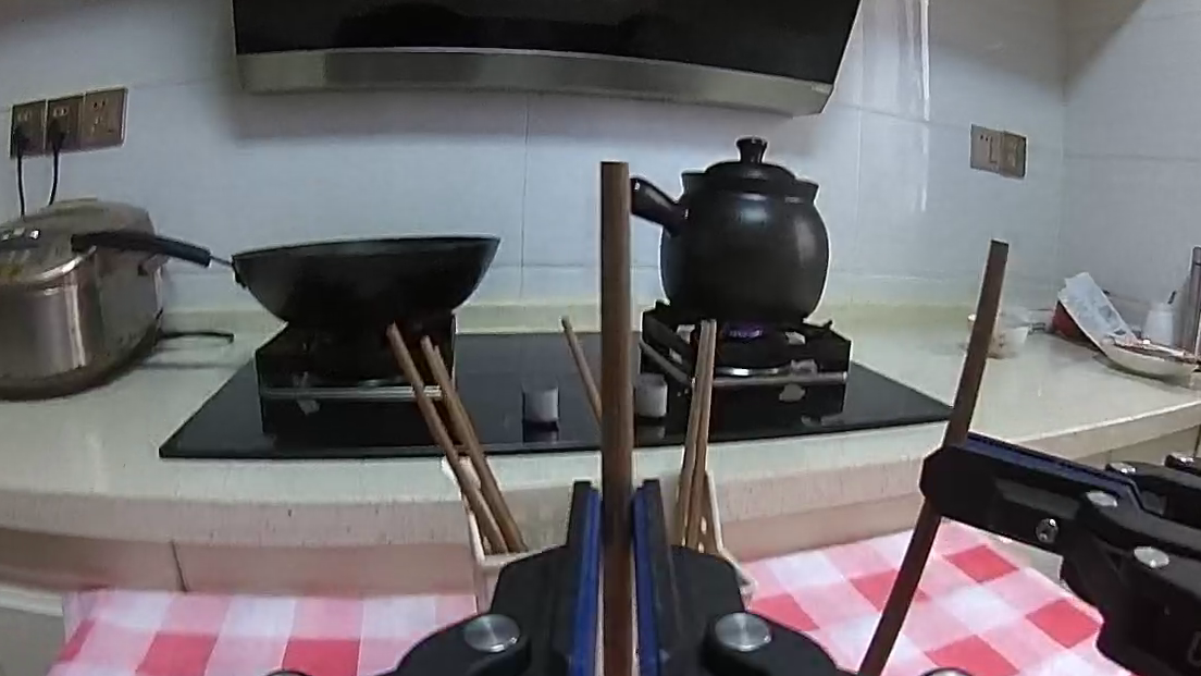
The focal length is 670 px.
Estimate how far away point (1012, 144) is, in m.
1.231
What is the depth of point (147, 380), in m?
0.679
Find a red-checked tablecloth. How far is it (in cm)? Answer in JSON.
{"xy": [208, 667], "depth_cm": 36.3}
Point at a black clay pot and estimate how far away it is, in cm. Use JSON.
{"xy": [744, 254], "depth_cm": 74.1}
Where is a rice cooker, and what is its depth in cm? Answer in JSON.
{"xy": [56, 308], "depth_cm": 56.1}
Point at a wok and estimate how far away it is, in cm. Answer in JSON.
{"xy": [371, 275], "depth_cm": 60.9}
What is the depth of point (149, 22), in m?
0.802
